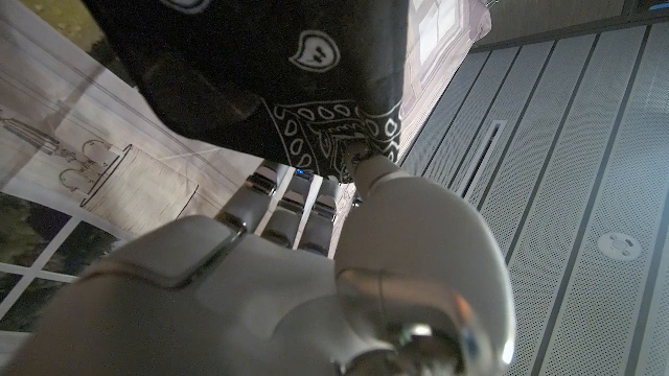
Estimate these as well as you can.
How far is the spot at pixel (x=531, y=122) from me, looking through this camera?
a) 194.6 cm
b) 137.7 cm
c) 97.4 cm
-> b
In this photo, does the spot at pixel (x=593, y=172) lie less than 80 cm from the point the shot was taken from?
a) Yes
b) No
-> b
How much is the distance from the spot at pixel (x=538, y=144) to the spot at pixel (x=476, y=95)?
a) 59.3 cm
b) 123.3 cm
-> a
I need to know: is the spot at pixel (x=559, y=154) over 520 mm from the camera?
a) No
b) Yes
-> b
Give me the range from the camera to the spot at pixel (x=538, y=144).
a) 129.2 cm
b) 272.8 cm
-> a
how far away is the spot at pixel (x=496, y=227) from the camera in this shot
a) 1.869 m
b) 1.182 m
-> b
